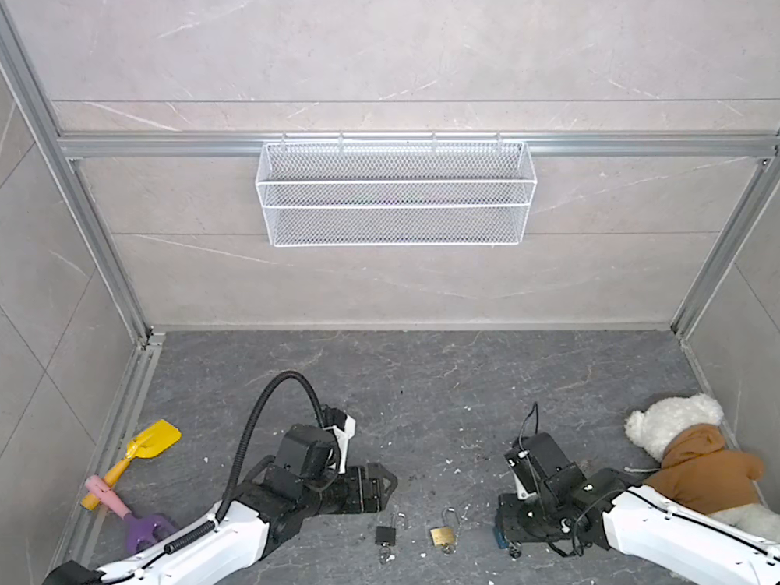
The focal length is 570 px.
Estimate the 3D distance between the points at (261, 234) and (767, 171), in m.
0.864
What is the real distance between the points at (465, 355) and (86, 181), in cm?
78.2
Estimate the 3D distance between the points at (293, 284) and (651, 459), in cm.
76.6
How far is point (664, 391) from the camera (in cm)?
113.5
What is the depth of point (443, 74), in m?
0.865
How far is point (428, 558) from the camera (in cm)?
90.6
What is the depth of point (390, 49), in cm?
83.5
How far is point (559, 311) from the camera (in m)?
1.248
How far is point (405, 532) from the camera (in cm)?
93.8
